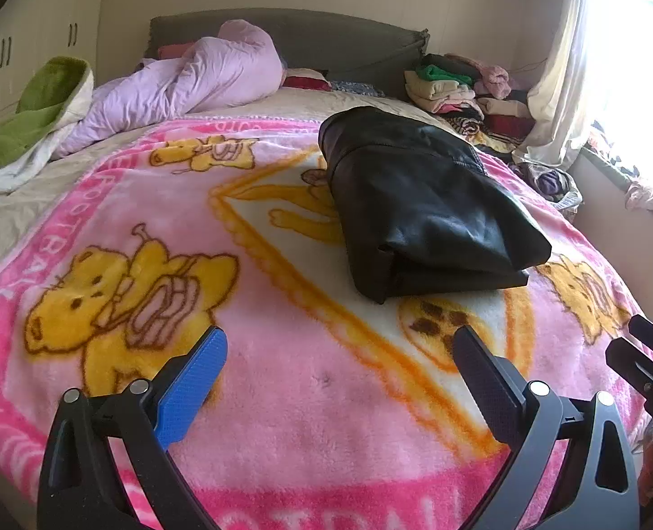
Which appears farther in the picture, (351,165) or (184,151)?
(184,151)

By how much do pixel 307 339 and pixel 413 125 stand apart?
0.306 meters

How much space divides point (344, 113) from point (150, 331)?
36.9 cm

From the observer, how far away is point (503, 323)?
0.739ft

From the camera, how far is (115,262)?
217 mm

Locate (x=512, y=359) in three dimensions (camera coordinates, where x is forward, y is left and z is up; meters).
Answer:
(0.194, -0.162, -0.086)

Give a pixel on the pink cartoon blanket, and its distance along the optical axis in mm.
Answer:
[294,395], 155 mm

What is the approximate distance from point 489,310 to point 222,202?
0.325 m

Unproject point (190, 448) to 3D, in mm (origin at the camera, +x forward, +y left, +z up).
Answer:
(117, 77, -103)

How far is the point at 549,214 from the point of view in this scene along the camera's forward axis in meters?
0.441

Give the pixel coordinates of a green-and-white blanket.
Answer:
(37, 115)

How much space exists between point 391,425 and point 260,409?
0.081 m

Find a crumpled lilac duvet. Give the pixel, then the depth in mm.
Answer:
(194,84), 669 mm

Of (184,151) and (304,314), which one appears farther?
(184,151)

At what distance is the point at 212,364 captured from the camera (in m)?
0.097

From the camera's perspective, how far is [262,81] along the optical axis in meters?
0.908

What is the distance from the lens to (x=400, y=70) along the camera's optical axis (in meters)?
1.622

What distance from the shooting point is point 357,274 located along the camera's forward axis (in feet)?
0.765

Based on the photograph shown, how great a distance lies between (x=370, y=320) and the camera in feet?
0.707

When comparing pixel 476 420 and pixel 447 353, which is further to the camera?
pixel 447 353
